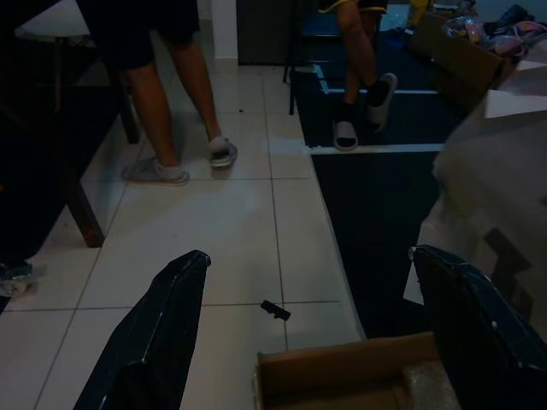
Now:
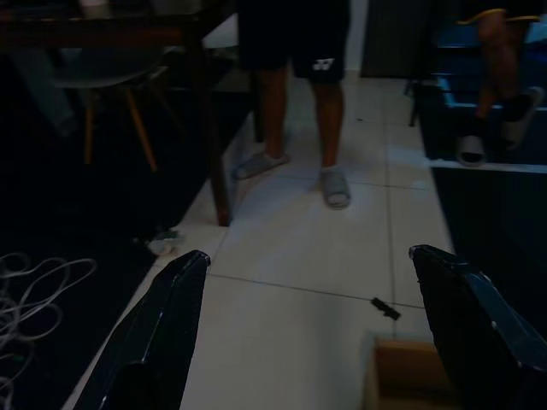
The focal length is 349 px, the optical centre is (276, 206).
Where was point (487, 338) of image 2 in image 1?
on the gripper
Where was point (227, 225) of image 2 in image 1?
[99, 245]
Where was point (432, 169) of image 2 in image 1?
[312, 157]
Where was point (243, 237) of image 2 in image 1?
[118, 257]
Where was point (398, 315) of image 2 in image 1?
[288, 315]
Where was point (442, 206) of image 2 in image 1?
[323, 194]
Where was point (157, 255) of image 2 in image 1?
[8, 298]
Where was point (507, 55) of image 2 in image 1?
[364, 43]
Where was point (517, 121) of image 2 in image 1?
[381, 105]
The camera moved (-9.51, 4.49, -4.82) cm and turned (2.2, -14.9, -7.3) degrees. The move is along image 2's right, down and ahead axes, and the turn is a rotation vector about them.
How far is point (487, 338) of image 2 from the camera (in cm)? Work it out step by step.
Same point in image 1: it moves with the camera, so can't triangulate
Depth ≈ 7.1 cm
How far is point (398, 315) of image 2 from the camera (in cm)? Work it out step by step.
Same point in image 1: (288, 315)
Lens distortion: small
Without the rotation = (288, 315) rotated by (-2.2, 14.9, 7.3) degrees = (366, 341)
Shift in x = 366 - 398 = -32 px
Pixels from centre = 366 - 276 = 90 px
Depth = (focal length * move right - pixels from centre * move ahead) / shift = (349 * (-9.51) - 90 * (-4.82)) / (-32) = (-3318.99 - (-433.8)) / (-32) = -2885.19 / (-32) = 90.2 cm
